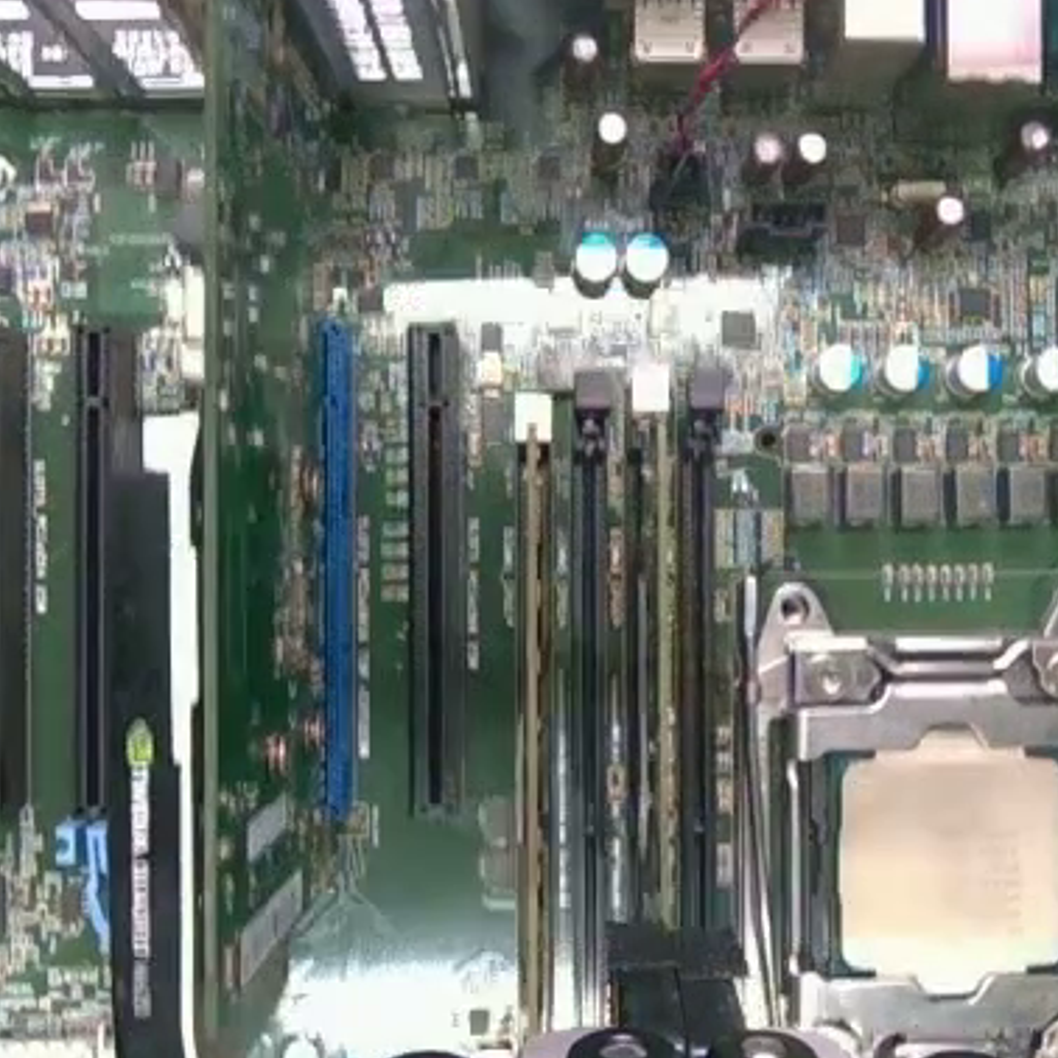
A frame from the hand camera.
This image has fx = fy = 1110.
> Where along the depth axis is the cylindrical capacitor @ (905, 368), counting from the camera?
0.206 metres
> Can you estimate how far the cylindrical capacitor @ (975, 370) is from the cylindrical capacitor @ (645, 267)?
0.064 metres
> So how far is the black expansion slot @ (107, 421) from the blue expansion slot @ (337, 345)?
0.044 metres
